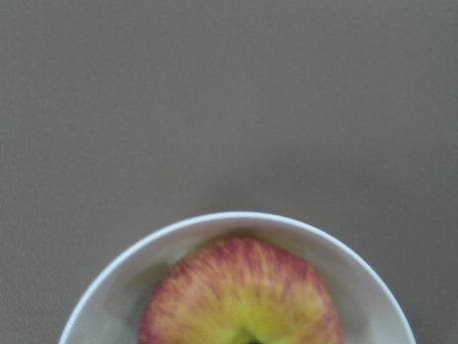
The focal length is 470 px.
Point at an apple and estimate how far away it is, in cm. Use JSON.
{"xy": [241, 322], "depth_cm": 15.6}
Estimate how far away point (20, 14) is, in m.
0.20
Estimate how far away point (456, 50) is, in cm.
21.0
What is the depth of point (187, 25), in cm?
20.6
